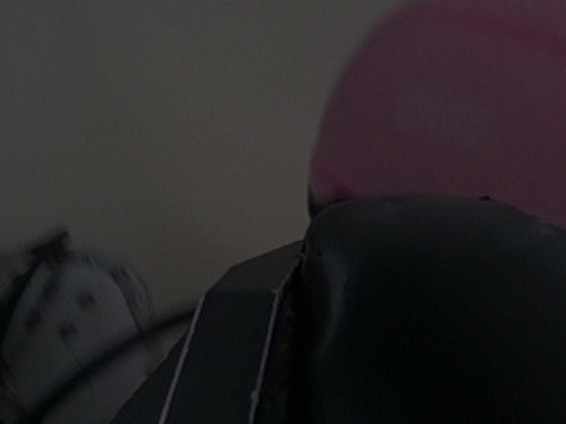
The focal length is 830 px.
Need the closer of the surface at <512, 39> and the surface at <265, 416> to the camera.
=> The surface at <265, 416>.
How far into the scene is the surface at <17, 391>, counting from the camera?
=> 279 mm.
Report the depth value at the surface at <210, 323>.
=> 72 mm.
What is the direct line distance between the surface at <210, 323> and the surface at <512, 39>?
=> 209 mm.
